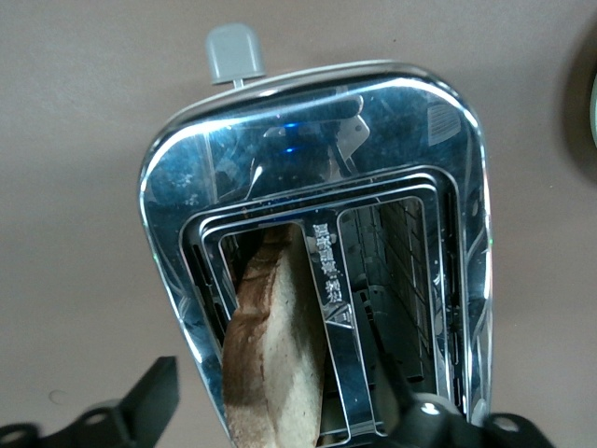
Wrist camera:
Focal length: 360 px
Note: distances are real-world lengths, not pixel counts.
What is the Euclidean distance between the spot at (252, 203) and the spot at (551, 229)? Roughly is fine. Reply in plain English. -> roughly 0.35 meters
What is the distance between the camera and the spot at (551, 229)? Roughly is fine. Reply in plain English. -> Somewhere near 0.36 meters.
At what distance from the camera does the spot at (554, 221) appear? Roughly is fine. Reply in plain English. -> Approximately 0.36 meters.
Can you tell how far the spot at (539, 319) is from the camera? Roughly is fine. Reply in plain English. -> I'd estimate 0.40 meters.
